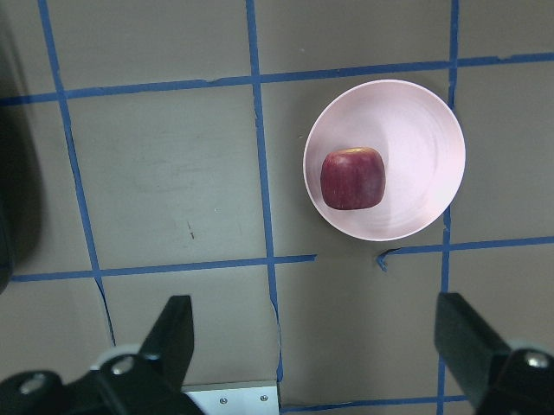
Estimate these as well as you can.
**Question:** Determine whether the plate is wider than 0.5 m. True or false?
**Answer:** False

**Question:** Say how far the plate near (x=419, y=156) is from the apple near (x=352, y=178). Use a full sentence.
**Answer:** The real-world distance between the plate and the apple is approximately 0.119 m.

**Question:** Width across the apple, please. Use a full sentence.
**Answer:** To grasp the apple, the gripper must open about 0.073 m.

